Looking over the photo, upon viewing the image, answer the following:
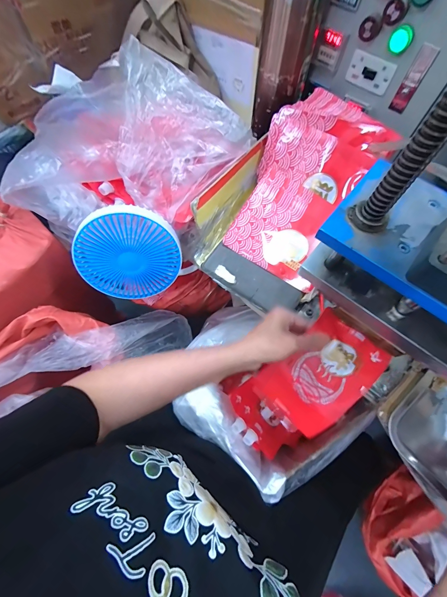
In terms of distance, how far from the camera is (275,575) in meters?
0.22

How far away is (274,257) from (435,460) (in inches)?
14.97

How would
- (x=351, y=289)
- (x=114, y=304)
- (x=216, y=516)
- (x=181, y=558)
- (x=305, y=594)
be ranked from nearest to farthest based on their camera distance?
(x=181, y=558) → (x=216, y=516) → (x=351, y=289) → (x=305, y=594) → (x=114, y=304)

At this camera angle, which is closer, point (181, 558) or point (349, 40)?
point (181, 558)

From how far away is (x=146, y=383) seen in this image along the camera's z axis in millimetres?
313

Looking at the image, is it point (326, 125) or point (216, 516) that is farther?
point (326, 125)

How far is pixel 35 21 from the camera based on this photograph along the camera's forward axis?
544 mm

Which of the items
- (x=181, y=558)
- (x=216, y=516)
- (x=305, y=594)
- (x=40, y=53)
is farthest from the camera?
(x=40, y=53)

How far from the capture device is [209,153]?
1.483ft

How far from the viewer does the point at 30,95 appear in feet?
2.08

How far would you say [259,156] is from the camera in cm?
50.1

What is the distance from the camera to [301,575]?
447 mm

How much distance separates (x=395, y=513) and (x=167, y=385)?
821 millimetres

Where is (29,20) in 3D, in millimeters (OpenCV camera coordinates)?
(-397, -568, 538)

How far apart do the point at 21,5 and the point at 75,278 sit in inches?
21.36

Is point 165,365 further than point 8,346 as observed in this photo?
No

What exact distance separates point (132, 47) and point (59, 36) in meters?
0.36

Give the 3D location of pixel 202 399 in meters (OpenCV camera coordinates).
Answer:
(-0.040, 0.187, 0.488)

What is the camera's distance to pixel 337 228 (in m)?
0.24

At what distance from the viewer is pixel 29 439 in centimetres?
25.8

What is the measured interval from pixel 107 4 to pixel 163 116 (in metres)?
0.45

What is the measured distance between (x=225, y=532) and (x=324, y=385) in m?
0.21

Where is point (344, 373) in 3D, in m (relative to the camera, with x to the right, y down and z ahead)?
(0.166, 0.102, 0.360)
